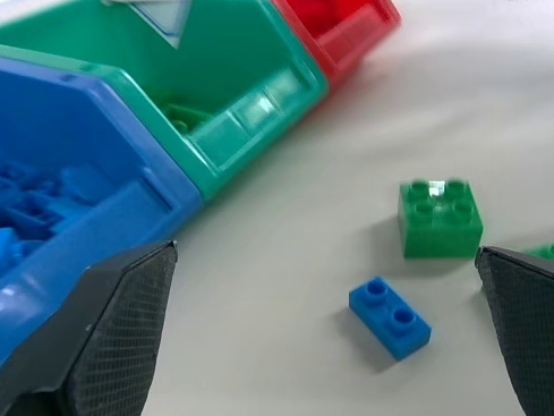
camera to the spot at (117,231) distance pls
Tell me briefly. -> The camera depth at the spot at (117,231) is 18.0 centimeters.
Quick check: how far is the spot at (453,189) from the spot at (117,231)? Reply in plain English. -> Straight-line distance, the spot at (453,189) to the spot at (117,231): 14.5 centimeters.
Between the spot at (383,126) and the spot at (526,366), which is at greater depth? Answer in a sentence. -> Between the spot at (526,366) and the spot at (383,126), the one that lies farther from the camera is the spot at (383,126).
